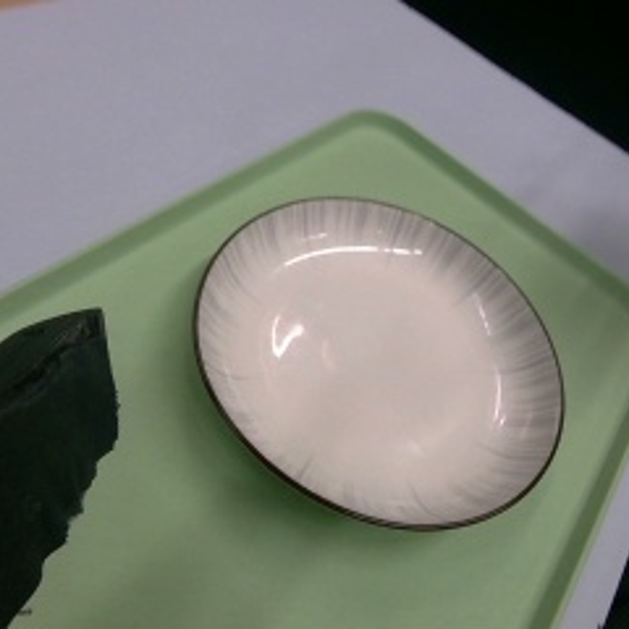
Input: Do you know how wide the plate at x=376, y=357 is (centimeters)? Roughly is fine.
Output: 18 cm
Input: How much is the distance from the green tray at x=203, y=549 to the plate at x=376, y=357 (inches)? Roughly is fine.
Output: 5 in
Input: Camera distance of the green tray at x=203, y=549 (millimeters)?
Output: 222 mm
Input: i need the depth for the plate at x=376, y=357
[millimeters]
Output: 294 mm
